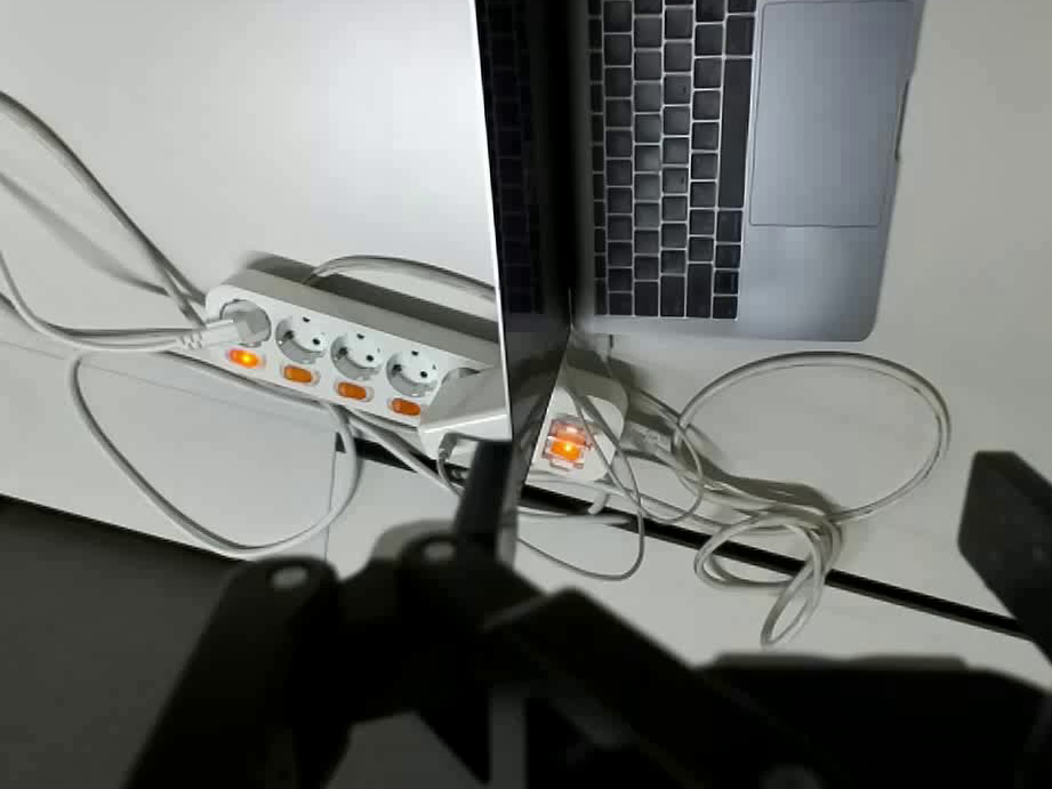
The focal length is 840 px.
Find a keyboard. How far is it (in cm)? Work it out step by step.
Pixel: (673, 14)
Endpoints: (593, 142), (746, 142)
Apparent span = 746 − 593 = 153 px
True span ≈ 9.9 cm
Distance from the camera = focal length × true span ÷ apparent span = 840 × 9.9 ÷ 153 = 54.4 cm
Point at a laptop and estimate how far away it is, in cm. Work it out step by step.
Pixel: (739, 62)
Endpoints: (575, 154), (897, 154)
Apparent span = 897 − 575 = 322 px
True span ≈ 20.5 cm
Distance from the camera = focal length × true span ÷ apparent span = 840 × 20.5 ÷ 322 = 53.5 cm
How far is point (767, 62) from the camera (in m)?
0.51
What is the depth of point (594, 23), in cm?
51.3
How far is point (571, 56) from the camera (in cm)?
52.5
